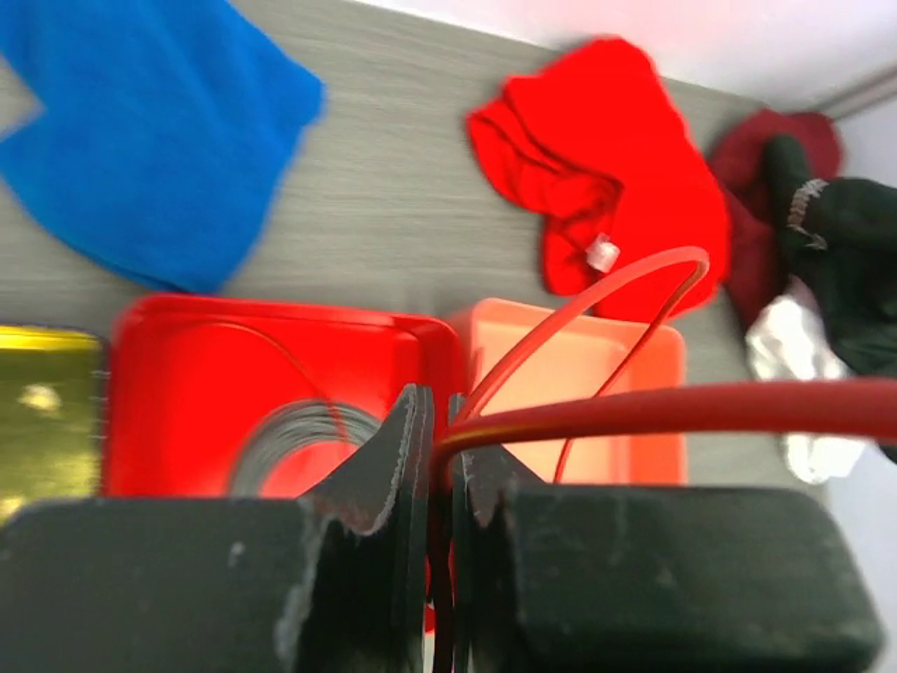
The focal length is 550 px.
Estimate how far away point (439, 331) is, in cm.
35.7
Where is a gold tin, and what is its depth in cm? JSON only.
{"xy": [51, 368], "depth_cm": 28.7}
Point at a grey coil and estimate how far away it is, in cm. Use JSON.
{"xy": [297, 426], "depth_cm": 33.7}
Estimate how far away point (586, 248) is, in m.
0.426
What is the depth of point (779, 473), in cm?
54.7
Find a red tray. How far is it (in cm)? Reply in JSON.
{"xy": [203, 368], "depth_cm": 32.1}
